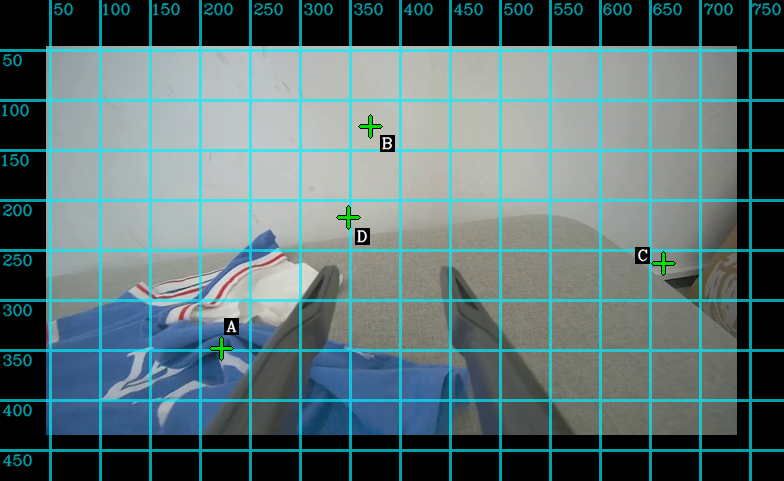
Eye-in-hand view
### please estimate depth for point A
Approximately 22.3 cm.

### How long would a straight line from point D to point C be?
I'd say 73.8 cm.

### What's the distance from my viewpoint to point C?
Estimated at 60.9 cm.

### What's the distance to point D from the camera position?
It's roughly 51.9 cm from the lens.

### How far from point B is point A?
roughly 36.9 cm

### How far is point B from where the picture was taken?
42.5 cm, roughly.

